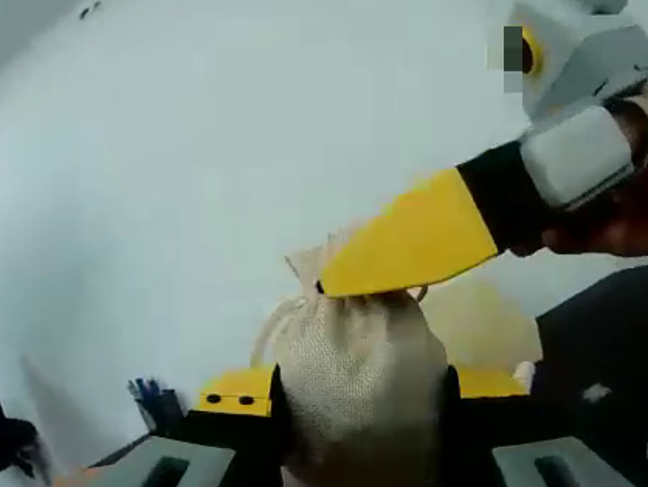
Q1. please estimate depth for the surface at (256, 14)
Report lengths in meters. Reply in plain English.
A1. From the lens, the surface at (256, 14) is about 0.762 meters away.

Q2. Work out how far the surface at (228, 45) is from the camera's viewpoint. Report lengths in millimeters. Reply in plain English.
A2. Along the camera's viewing axis, the surface at (228, 45) is 753 millimeters out.

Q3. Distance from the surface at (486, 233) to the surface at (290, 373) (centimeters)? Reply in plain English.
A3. The real-world distance between the surface at (290, 373) and the surface at (486, 233) is approximately 6.8 centimeters.

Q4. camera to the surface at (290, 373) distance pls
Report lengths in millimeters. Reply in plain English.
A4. The distance between the lens and the surface at (290, 373) is 93 millimeters.

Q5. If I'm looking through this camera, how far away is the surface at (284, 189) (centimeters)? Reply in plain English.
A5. Along the camera's viewing axis, the surface at (284, 189) is 68.2 centimeters out.

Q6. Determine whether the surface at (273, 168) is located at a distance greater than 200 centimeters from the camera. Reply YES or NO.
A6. NO.

